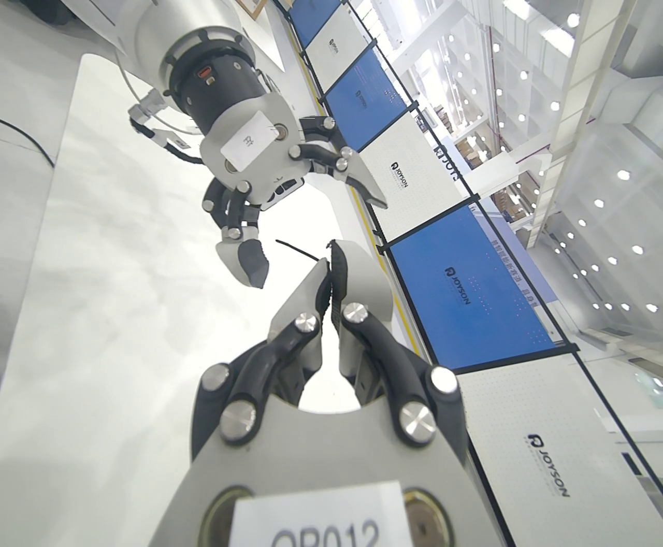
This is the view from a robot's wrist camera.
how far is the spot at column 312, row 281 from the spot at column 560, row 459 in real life 2.34 m.
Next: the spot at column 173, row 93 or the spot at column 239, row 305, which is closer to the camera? The spot at column 173, row 93.
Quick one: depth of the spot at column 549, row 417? 1.54 m.
